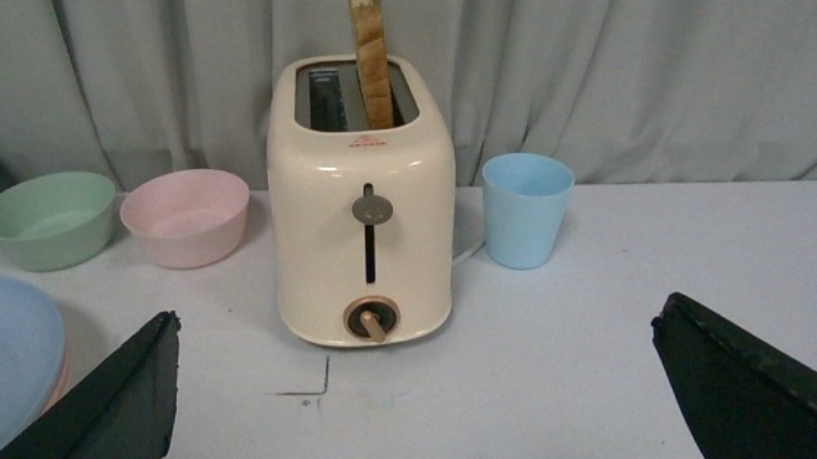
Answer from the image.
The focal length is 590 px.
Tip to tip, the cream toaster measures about 0.191 m.
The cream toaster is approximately 0.122 m in width.
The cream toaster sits 0.368 m from the camera.
